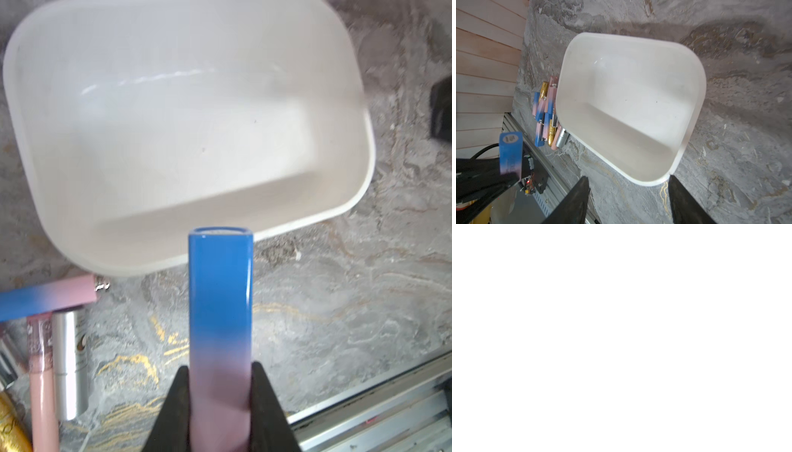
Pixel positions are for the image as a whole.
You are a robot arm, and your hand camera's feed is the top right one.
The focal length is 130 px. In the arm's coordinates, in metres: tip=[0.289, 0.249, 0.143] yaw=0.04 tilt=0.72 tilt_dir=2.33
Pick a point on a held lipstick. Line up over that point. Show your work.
Held lipstick: at (511, 154)
Where the gripper would land: (669, 150)
Error right in the image: about -0.142 m
Error up in the image: about 0.006 m (as if seen from straight overhead; perspective puts the point's pixel below the landing spot)
Image right, in the arm's axes = (cos(yaw), sin(yaw)) = (cos(0.04), sin(0.04)) = (0.999, 0.040)
Image up, in the arm's axes = (-sin(yaw), cos(yaw)) = (-0.040, 0.999)
Move = error right * image right + error up * image up = -0.142 * (0.999, 0.040) + 0.006 * (-0.040, 0.999) = (-0.142, 0.000) m
Target = tip + move = (0.289, 0.249) + (-0.142, 0.000) = (0.147, 0.249) m
Distance to move = sqrt((-0.142)^2 + 0.000^2) = 0.142 m
Lined up already (within 0.02 m)? 0.142 >= 0.02, so no
